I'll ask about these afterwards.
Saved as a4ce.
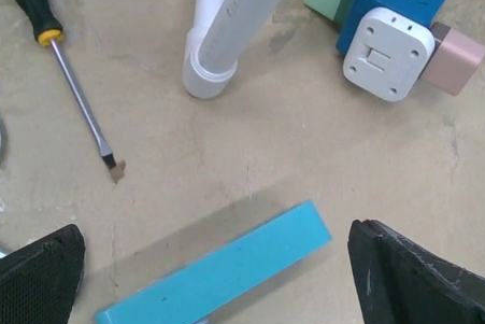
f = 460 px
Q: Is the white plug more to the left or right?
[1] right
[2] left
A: [1] right
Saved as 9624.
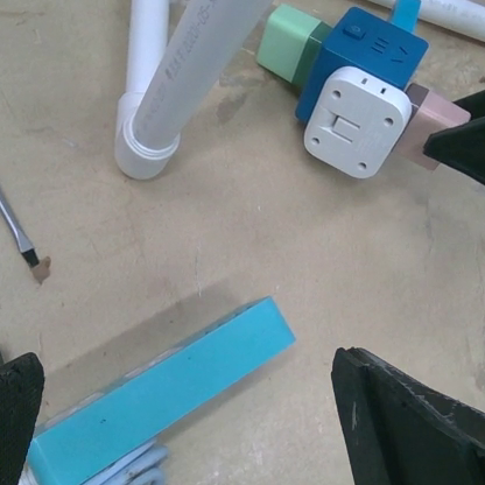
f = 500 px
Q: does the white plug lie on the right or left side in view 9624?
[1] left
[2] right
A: [2] right
